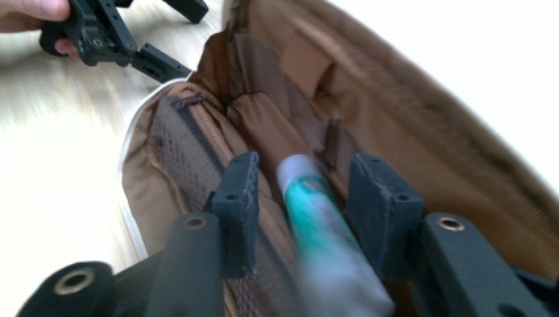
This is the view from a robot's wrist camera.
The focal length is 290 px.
Prompt: What distance separates pixel (426, 190) from the open brown pouch near (408, 119) (centimeters)?
Response: ~3.1 centimeters.

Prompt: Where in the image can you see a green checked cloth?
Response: I can't find the green checked cloth in this picture.

